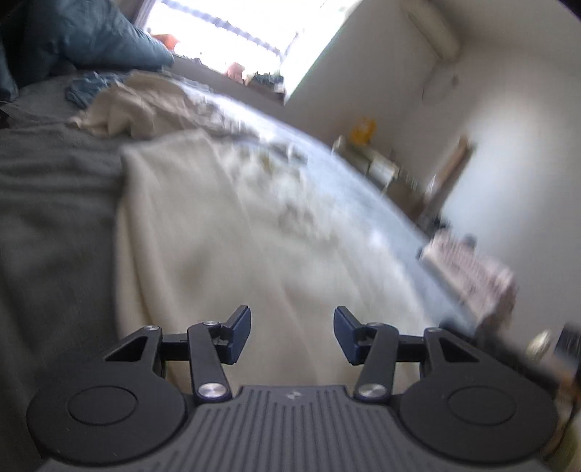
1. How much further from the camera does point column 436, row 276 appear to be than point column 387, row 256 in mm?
About 181 millimetres
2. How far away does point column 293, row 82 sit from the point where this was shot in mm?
About 2142 millimetres
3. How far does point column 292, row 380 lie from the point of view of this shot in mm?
About 176 millimetres
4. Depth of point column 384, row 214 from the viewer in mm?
About 893 millimetres
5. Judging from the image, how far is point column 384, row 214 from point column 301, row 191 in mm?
About 467 millimetres
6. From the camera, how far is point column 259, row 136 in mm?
About 765 millimetres
